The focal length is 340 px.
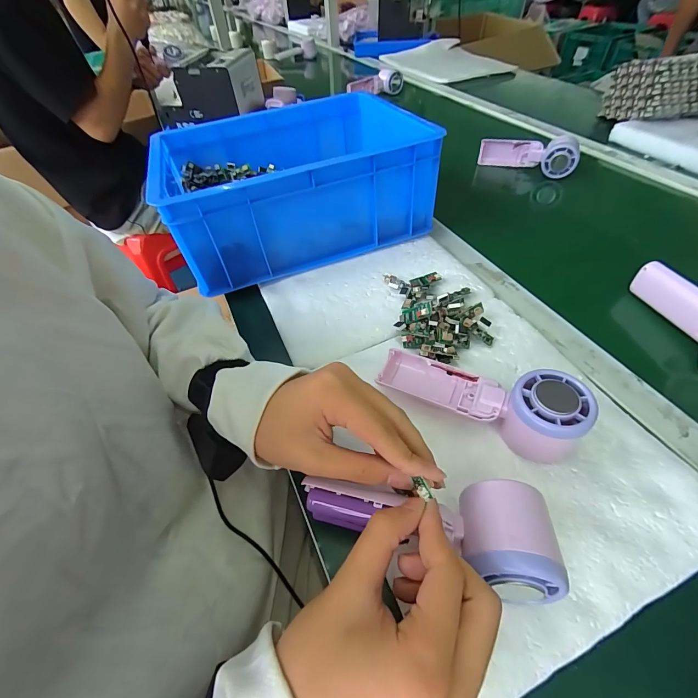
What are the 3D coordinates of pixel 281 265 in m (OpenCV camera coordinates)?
(-0.088, -0.108, 0.443)

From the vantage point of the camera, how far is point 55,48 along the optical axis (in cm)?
71.8

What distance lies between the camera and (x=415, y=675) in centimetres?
13.6

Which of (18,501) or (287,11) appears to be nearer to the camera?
(18,501)

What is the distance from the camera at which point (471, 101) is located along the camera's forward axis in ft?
2.956

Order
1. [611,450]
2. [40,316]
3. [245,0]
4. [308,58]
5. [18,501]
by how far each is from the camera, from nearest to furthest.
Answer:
[18,501] < [40,316] < [611,450] < [308,58] < [245,0]

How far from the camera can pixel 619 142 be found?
0.672 m

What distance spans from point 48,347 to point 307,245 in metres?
0.304

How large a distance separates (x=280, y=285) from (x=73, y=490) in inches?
11.66

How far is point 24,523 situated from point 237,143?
1.762ft

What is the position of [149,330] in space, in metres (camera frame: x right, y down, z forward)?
(-0.179, -0.016, 0.306)

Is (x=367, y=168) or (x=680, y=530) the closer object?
(x=680, y=530)

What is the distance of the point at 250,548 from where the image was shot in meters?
0.341

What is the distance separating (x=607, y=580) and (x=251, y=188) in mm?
440

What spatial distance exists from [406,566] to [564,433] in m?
0.142

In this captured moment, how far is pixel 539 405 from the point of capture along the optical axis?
25.0cm

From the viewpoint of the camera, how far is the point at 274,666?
0.162 metres

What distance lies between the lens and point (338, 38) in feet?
4.412

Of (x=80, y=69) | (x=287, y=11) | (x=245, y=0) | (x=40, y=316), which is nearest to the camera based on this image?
(x=40, y=316)

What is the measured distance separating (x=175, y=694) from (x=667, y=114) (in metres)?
1.078

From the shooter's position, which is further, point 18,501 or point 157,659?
point 157,659

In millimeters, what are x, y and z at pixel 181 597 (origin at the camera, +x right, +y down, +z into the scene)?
(-137, 204, 280)

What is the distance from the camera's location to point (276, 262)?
43.9 centimetres
